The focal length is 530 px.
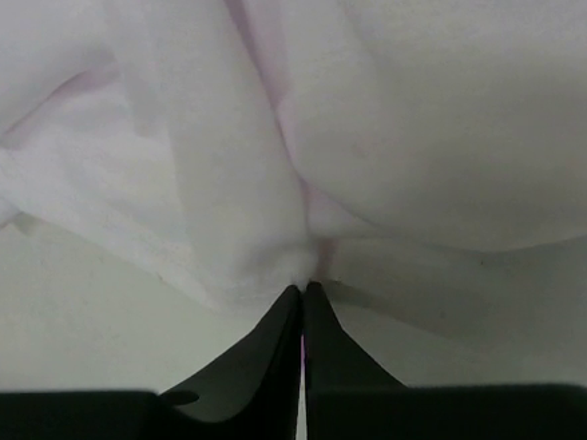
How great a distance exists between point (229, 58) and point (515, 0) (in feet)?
0.21

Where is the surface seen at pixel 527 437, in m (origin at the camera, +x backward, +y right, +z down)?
(-0.031, 0.014, 0.013)

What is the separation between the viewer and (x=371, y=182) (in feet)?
0.41

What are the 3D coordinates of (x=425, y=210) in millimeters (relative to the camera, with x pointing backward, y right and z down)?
(-121, 31, -2)

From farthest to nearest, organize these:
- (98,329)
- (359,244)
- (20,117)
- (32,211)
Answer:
1. (98,329)
2. (32,211)
3. (20,117)
4. (359,244)

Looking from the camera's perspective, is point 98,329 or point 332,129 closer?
point 332,129

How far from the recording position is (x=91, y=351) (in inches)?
9.43

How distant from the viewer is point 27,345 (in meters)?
0.28

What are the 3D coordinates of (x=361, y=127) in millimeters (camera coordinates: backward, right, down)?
(-123, 16, -22)

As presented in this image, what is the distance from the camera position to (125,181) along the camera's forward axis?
0.17 metres

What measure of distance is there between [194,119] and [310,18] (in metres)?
0.04

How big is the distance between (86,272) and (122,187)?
0.07 m

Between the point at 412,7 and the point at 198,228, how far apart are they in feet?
0.27

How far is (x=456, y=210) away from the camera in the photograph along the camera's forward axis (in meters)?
0.12

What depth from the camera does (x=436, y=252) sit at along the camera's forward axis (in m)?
0.13

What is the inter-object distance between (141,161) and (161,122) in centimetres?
2.0

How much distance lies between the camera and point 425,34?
0.11 meters

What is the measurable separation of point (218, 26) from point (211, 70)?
0.034ft

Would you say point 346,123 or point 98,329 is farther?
point 98,329

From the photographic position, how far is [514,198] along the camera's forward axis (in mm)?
111

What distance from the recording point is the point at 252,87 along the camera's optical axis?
13.0 centimetres

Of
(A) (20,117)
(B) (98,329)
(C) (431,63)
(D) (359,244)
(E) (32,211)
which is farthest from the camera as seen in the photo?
(B) (98,329)

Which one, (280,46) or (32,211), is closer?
(280,46)
